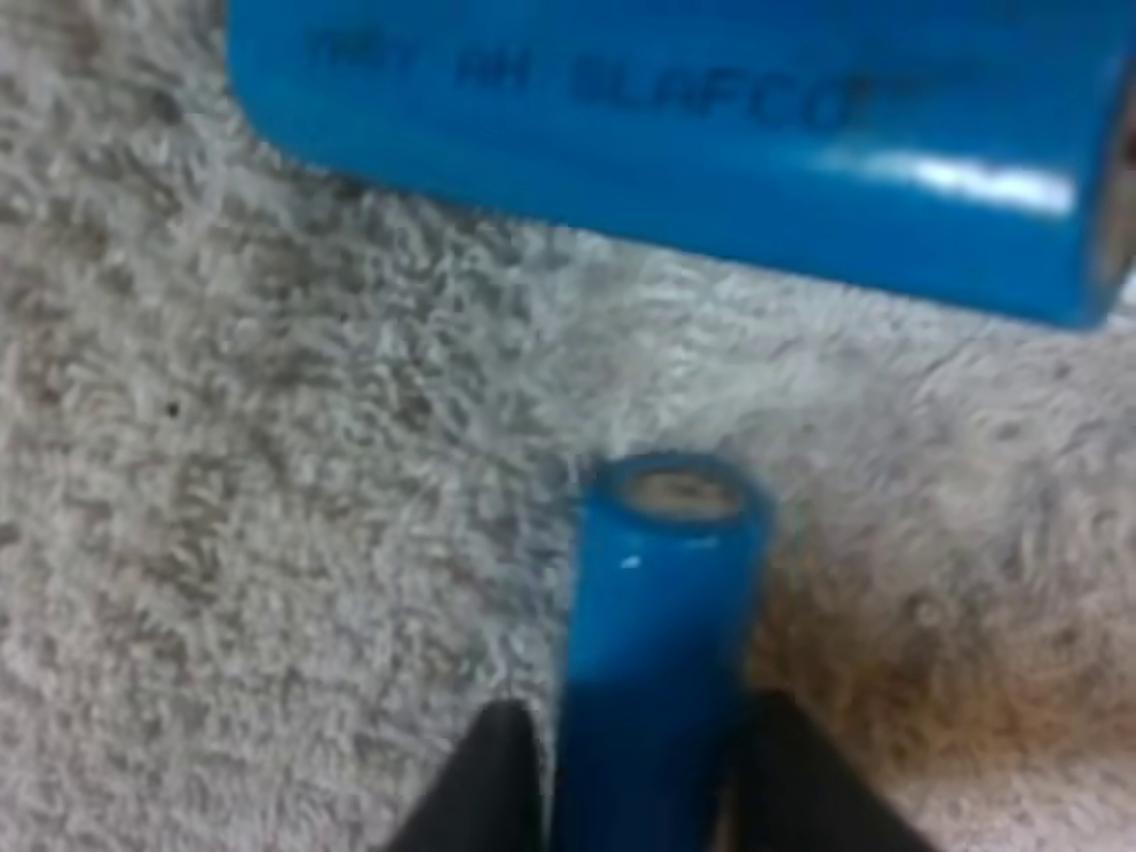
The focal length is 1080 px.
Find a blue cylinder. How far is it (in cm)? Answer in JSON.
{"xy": [677, 524], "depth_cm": 7.8}
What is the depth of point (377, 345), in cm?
10.1
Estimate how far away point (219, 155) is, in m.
0.09
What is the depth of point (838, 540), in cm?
10.9
